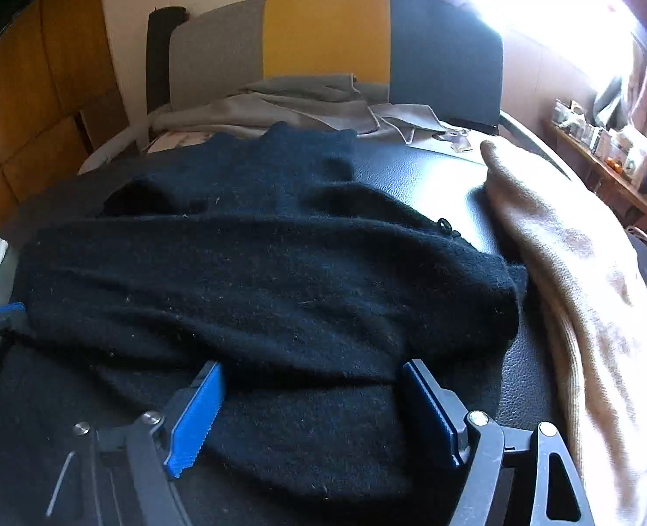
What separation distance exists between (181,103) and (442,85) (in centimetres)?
89.6

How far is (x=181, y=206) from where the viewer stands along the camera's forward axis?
227 mm

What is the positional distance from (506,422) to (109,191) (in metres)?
0.520

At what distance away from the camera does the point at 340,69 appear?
0.661 metres

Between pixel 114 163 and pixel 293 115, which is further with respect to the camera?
pixel 293 115

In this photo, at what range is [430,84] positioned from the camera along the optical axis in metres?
0.641

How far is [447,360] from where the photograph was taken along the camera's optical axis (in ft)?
0.423

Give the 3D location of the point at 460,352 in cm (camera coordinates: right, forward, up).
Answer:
(7.6, 12.7, -4.7)

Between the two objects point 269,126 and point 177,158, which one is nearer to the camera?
point 177,158

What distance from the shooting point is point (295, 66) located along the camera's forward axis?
0.670m

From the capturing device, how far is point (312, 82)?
2.099ft

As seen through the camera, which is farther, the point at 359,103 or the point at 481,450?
the point at 359,103

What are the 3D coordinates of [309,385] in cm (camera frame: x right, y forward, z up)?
(-0.6, 11.7, -5.7)

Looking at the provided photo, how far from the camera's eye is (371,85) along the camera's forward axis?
0.636 metres

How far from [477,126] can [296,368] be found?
2.974 feet

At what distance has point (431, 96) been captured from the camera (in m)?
0.660

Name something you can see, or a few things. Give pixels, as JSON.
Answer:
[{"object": "table", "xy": [428, 171]}]

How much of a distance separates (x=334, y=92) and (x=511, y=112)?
2.005 feet
